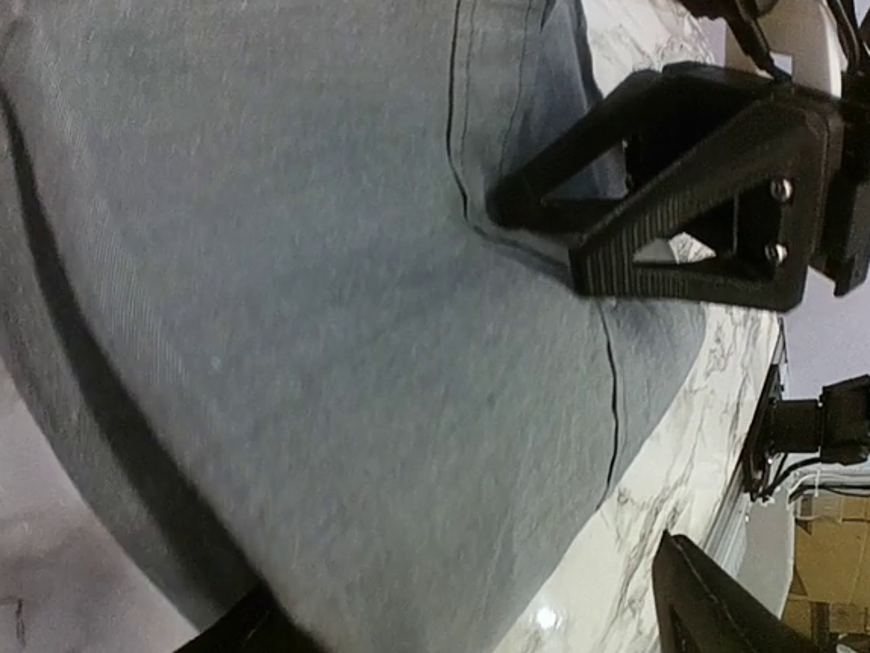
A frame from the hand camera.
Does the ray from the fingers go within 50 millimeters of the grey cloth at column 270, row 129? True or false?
false

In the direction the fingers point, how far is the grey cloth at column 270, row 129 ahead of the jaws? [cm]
approx. 4.9 centimeters

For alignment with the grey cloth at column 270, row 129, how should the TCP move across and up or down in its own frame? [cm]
5.1 centimeters left, 7.9 centimeters up

